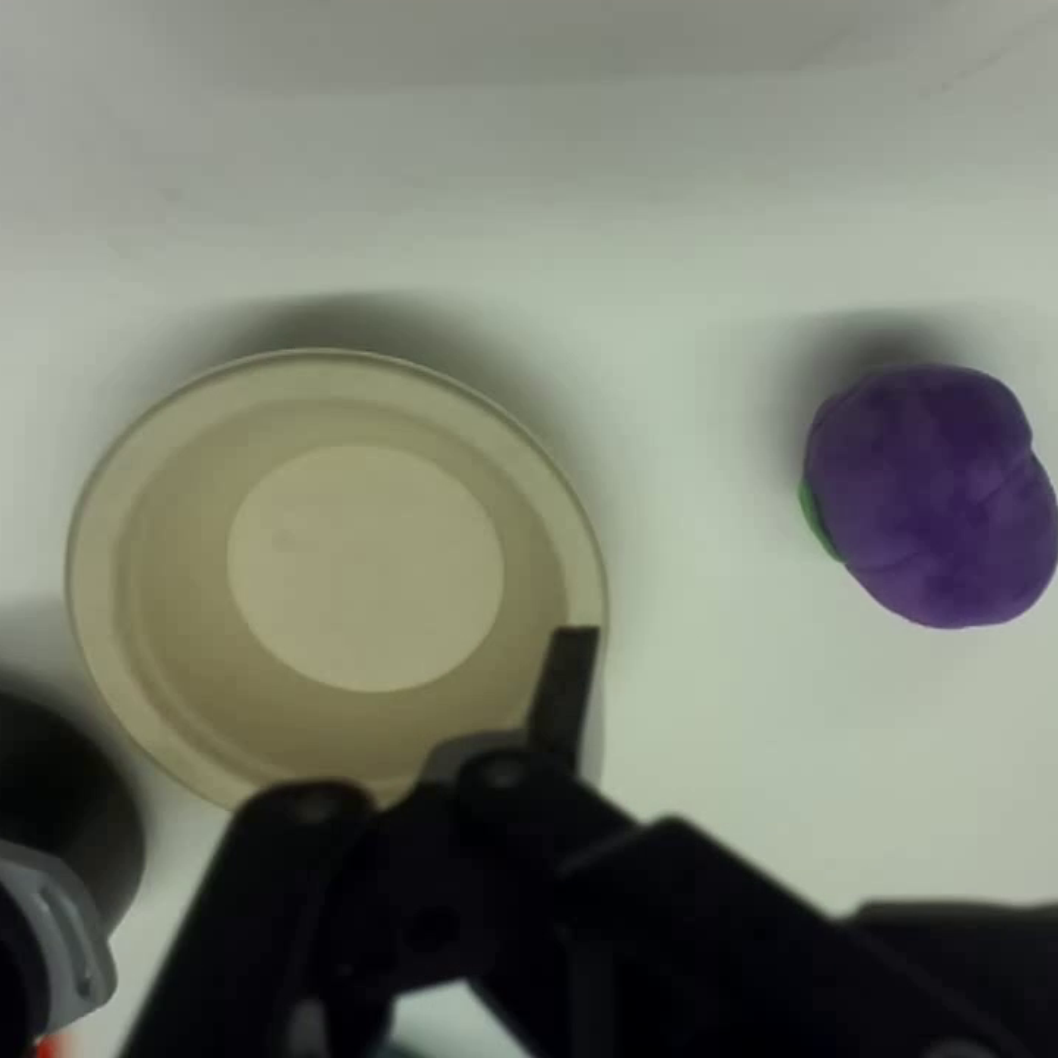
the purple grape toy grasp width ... 0.064 m.
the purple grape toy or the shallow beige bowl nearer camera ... The purple grape toy.
